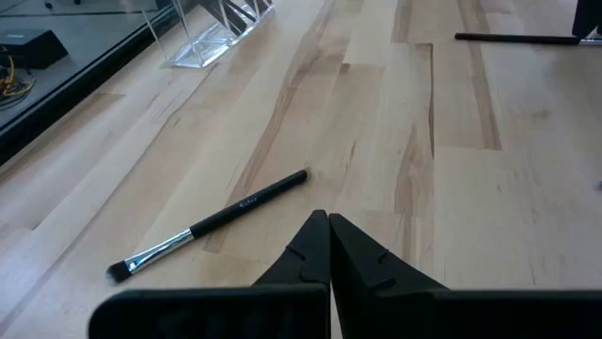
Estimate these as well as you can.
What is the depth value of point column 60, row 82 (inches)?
12.8 inches
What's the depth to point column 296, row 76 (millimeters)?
305 millimeters
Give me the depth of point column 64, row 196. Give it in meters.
0.232 meters
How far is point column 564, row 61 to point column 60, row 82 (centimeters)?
49.5 centimeters
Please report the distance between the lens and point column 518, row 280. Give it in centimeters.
14.9 centimeters
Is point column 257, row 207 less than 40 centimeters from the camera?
yes
